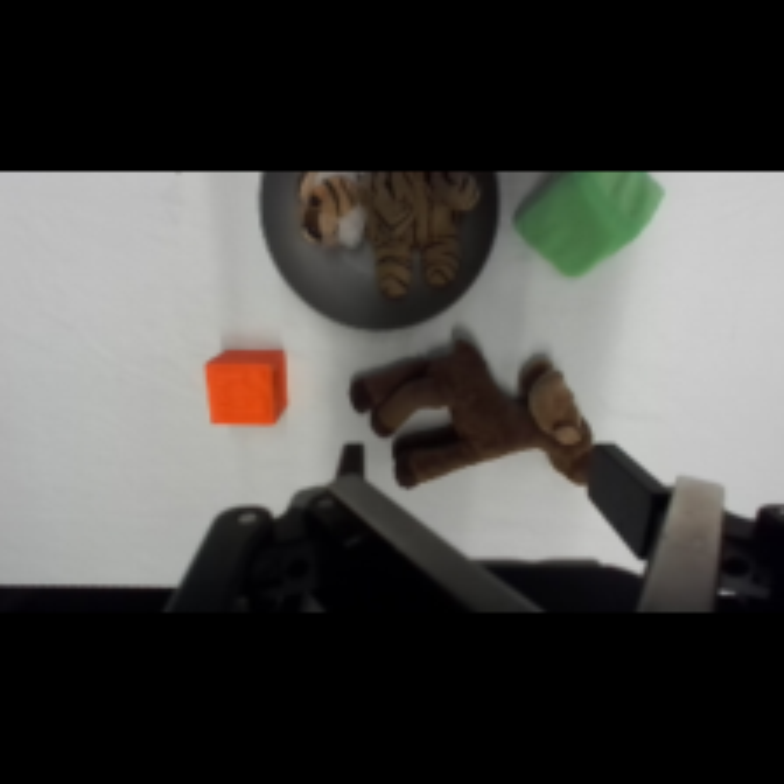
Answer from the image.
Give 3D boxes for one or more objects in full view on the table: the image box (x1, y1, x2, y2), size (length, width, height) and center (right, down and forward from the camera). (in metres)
1. orange cube: [206, 350, 287, 427], [0.062, 0.060, 0.046], [-0.127, -0.007, 0.384] m
2. brown plush toy: [350, 343, 592, 486], [0.210, 0.128, 0.052], [0.071, 0.022, 0.390] m

